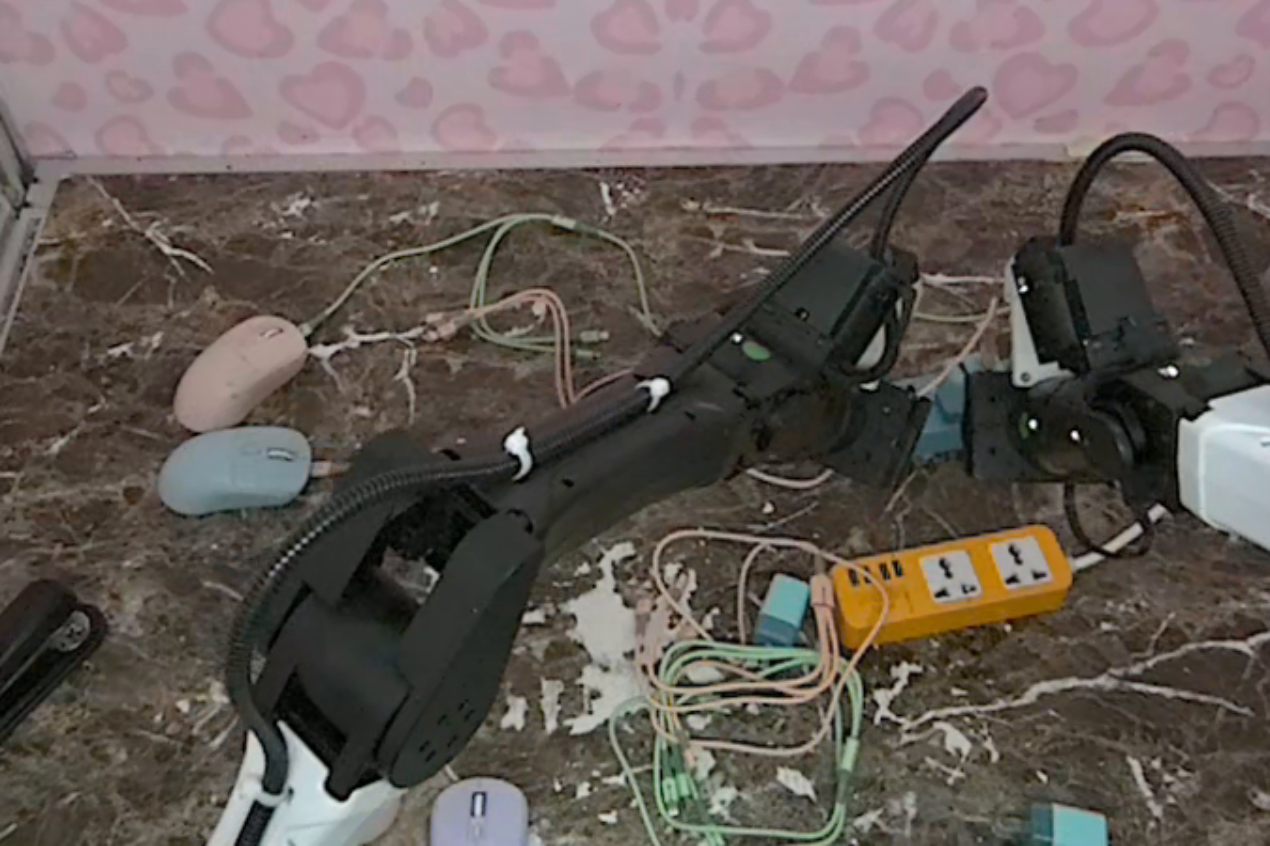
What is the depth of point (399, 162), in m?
1.262
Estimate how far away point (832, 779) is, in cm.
88.4
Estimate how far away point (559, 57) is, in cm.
119.9
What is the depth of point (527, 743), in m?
0.907
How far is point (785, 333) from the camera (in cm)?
79.7
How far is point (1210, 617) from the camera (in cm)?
96.4
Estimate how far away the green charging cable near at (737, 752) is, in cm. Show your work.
Endpoints: (612, 752), (862, 752)
Physical size ≈ 15.9 cm
Size in pixels = 862 − 612 = 250 px
Focal length ≈ 1410 px
Distance from the camera = focal length × physical size ÷ size in pixels = 1410 × 15.9 ÷ 250 = 89.7 cm
